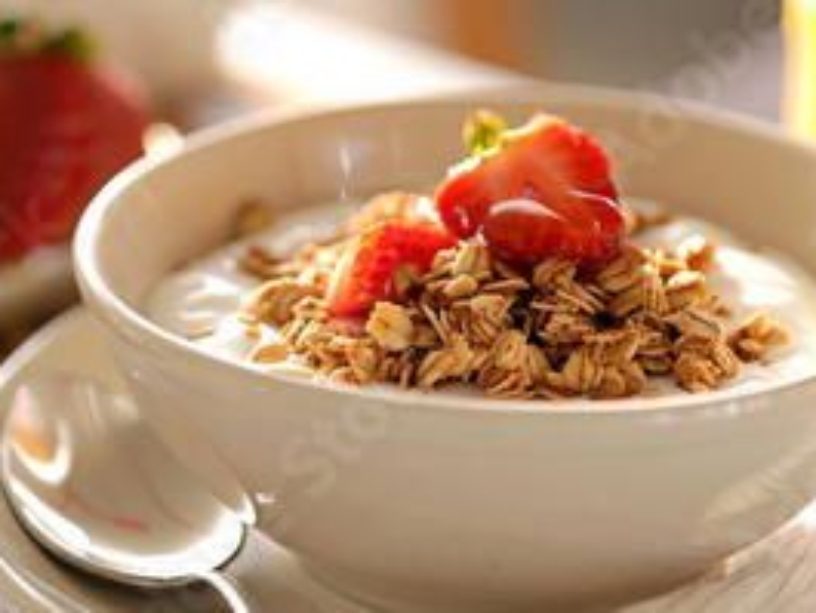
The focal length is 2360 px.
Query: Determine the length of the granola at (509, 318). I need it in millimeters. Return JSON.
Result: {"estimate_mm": 75}
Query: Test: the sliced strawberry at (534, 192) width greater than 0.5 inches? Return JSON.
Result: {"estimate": true}
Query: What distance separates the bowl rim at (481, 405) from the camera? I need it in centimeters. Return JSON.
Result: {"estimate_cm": 29.2}
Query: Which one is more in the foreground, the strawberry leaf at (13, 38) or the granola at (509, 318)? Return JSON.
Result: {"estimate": "granola"}
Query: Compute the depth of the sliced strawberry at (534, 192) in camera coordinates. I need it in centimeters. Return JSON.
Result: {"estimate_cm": 33.4}
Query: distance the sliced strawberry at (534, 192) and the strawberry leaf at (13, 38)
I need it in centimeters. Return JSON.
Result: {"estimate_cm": 17.2}
